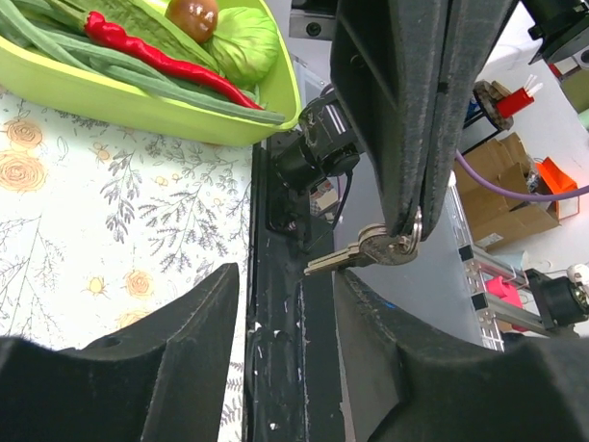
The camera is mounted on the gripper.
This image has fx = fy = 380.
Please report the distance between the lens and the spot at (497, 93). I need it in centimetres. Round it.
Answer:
221
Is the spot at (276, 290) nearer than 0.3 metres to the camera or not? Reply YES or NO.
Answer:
NO
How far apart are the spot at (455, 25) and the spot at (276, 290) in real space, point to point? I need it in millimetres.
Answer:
376
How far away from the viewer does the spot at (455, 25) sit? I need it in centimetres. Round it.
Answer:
10
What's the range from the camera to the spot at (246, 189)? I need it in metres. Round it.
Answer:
0.48
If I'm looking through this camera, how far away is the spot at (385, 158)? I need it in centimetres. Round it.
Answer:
12
